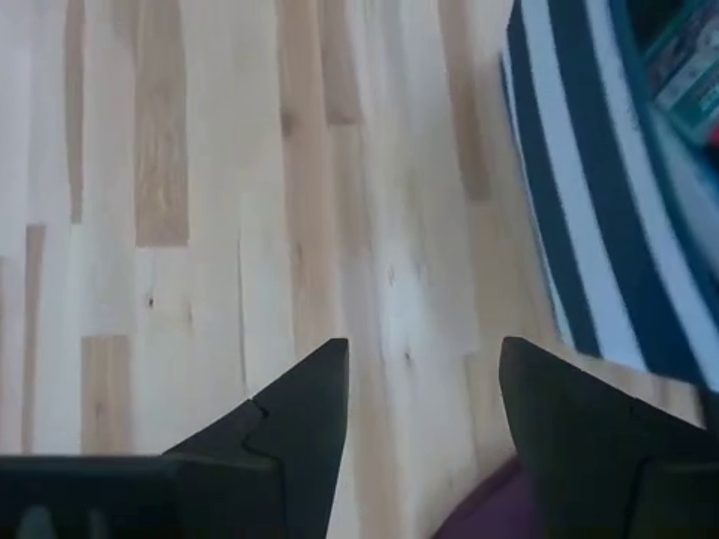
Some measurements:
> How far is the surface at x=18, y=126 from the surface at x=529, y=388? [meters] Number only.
0.511
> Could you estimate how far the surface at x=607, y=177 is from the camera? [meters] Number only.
0.297
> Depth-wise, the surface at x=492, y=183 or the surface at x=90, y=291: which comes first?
surface at x=90, y=291
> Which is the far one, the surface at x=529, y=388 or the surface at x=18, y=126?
surface at x=18, y=126
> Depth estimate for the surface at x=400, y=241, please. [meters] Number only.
0.471
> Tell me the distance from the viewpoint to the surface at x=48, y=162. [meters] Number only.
0.440
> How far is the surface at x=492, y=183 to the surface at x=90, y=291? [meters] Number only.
0.390
